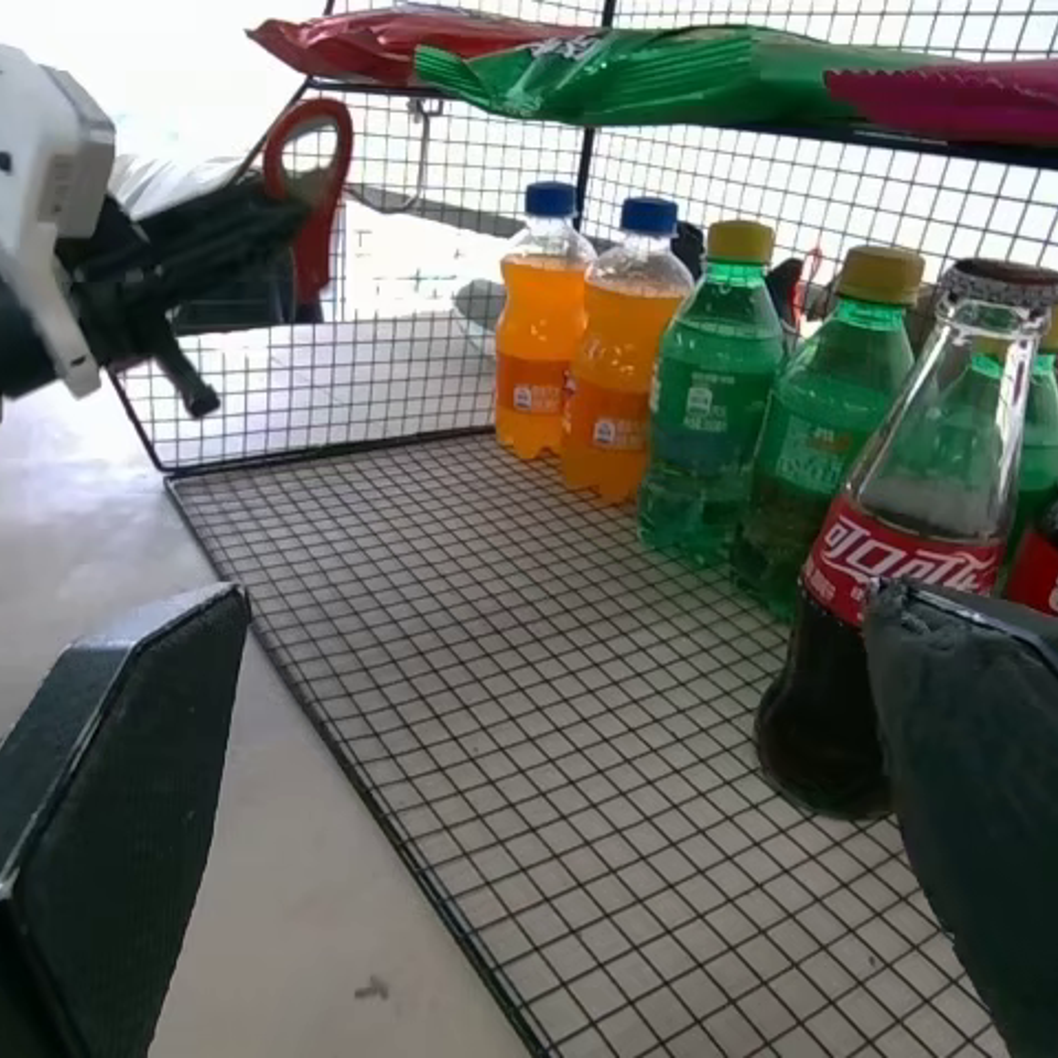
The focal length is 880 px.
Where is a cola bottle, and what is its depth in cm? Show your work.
Position in the image: (922, 512)
Edge pixels: (793, 798), (1041, 269)
Span in the image = sqrt((1041 - 793)^2 + (798 - 269)^2) = 584 px
True span: about 18.5 cm
Distance from the camera = focal length * true span / span in the image = 880 * 18.5 / 584 = 27.9 cm
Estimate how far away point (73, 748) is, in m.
0.065
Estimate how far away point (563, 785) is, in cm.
30.2
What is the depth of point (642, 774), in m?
0.310
